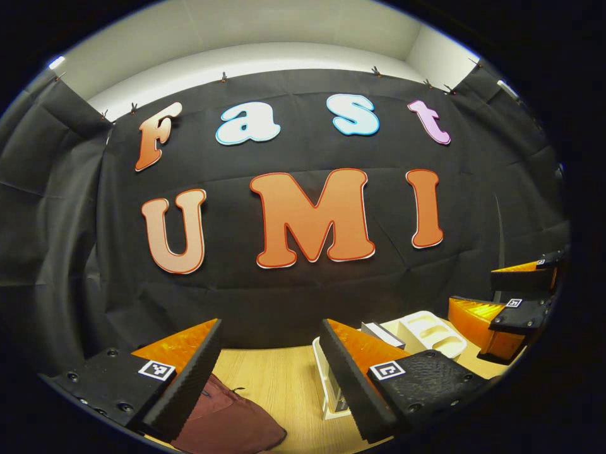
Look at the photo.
Prompt: What's the range from the camera to the spot at (119, 289) (inches)? Answer in a sentence.
Response: Relative to the camera, the spot at (119, 289) sits at a depth of 20.9 inches.

Prompt: Quick one: depth of the spot at (245, 130) (inches)? Answer in a sentence.
Response: In this image, the depth of the spot at (245, 130) is roughly 23.4 inches.

Prompt: Compute the depth of the spot at (421, 188) in camera coordinates. I need it in inches. Answer in a sentence.
Response: The depth at the spot at (421, 188) is 22.8 inches.

Prompt: Please tell me the depth of the spot at (215, 129) as seen from the camera. I need it in inches. Answer in a sentence.
Response: The camera sees the spot at (215, 129) at a depth of 23.4 inches.

Prompt: From the camera, how far is the spot at (216, 98) (inches)? Answer in a sentence.
Response: The depth of the spot at (216, 98) is 23.9 inches.

Prompt: Tell me the distance from the viewpoint to the spot at (281, 263). I need it in inches. Answer in a sentence.
Response: Relative to the camera, the spot at (281, 263) sits at a depth of 22.8 inches.

Prompt: From where this photo was taken, how far away is the spot at (303, 210) (inches)? Answer in a sentence.
Response: Along the camera's viewing axis, the spot at (303, 210) is 23.2 inches out.

Prompt: what's the real distance the spot at (119, 289) to the spot at (281, 263)
I need it in inches. Answer in a sentence.
Response: A string stretched from the spot at (119, 289) to the spot at (281, 263) would measure 27.6 inches.

